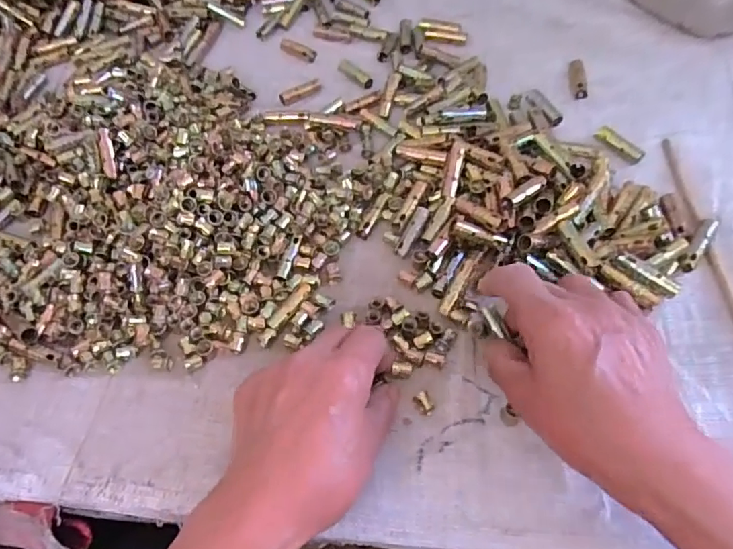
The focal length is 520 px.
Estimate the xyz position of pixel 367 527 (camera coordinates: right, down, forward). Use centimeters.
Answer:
(0.0, 14.1, 29.1)

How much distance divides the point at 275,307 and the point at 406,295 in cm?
9.3

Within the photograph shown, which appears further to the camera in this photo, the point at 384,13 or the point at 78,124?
the point at 384,13

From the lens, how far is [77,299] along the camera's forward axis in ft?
1.184

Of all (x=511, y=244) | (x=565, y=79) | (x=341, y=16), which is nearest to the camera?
(x=511, y=244)

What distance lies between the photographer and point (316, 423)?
0.853 ft

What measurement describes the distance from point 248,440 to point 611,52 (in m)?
0.474

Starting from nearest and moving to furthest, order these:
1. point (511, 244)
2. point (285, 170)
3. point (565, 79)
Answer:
point (511, 244)
point (285, 170)
point (565, 79)

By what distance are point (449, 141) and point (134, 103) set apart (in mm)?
270

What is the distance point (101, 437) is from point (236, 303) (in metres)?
0.121

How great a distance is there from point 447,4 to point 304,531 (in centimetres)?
53.6

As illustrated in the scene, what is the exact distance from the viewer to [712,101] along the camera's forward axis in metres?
0.462

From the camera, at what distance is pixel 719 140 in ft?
1.435

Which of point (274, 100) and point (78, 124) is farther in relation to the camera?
point (274, 100)

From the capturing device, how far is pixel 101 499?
0.297 meters

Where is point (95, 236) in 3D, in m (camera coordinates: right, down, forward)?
(-0.209, -0.029, 0.388)

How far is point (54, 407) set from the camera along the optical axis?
32.6 cm

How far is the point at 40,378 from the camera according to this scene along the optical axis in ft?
1.101

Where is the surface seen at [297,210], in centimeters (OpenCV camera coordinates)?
(-5.4, -5.0, 40.1)

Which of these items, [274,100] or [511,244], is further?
[274,100]

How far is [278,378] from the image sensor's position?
0.286 m

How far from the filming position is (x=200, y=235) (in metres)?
0.377

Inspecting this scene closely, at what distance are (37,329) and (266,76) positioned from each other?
31.5 centimetres
